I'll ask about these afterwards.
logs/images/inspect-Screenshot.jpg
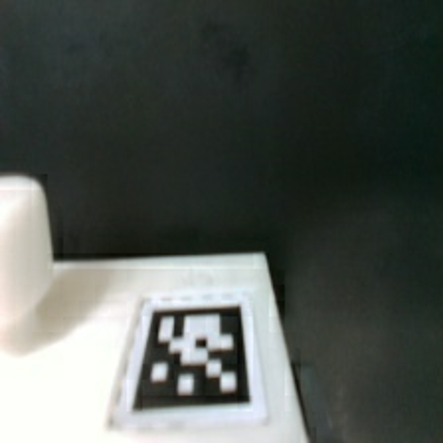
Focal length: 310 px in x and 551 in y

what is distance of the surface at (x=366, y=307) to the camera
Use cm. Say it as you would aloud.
Ten centimetres

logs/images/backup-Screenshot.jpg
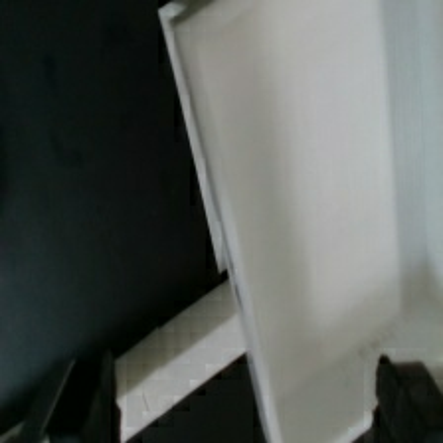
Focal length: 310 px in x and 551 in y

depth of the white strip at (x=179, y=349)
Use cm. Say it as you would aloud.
Twenty-two centimetres

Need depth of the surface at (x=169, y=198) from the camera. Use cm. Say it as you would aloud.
Twenty-two centimetres

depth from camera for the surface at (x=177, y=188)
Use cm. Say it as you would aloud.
Twenty-two centimetres

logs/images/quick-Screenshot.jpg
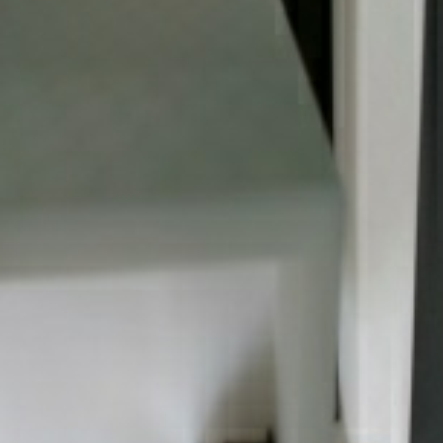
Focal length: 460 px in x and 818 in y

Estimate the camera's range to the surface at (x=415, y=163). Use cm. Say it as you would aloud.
Fifteen centimetres

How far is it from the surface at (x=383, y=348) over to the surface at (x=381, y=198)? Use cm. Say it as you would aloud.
Three centimetres

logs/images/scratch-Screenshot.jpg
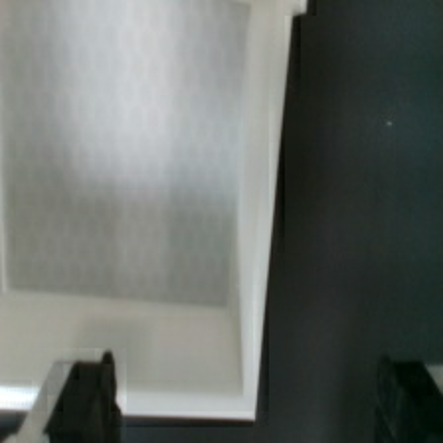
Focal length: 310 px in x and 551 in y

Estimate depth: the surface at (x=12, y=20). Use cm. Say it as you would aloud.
Twelve centimetres

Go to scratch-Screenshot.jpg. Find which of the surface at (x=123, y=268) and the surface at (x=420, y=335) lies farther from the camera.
The surface at (x=420, y=335)

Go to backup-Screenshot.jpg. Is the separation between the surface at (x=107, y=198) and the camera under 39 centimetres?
Yep

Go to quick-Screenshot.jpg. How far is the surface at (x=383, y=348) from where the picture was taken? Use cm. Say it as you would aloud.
Sixteen centimetres

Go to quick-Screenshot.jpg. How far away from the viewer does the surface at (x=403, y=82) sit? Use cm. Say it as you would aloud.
Fourteen centimetres

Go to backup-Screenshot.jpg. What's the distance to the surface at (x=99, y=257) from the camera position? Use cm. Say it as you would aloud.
Twenty-two centimetres

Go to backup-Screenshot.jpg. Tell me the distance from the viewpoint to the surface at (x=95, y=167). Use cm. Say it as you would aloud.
Twenty-one centimetres

